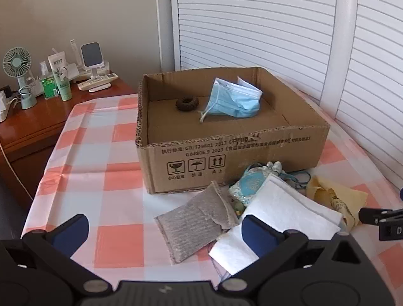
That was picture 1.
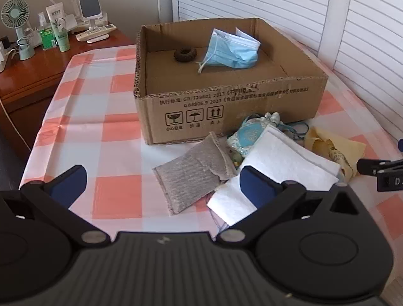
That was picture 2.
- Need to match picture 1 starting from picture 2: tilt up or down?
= up
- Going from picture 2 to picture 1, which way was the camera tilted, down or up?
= up
